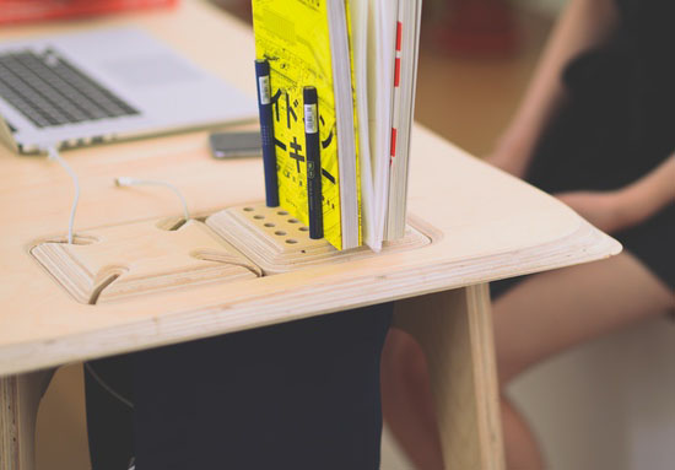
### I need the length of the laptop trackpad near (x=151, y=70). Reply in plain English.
The actual length of the laptop trackpad near (x=151, y=70) is close to 0.12 metres.

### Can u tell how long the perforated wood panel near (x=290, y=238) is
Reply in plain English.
The true length of the perforated wood panel near (x=290, y=238), not its pixel size, is 0.20 metres.

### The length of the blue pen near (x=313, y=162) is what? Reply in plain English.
Tip to tip, the blue pen near (x=313, y=162) measures about 0.13 metres.

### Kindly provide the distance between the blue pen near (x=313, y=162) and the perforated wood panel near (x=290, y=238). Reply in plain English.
Measured in 3D, the distance from the blue pen near (x=313, y=162) to the perforated wood panel near (x=290, y=238) is 0.09 metres.

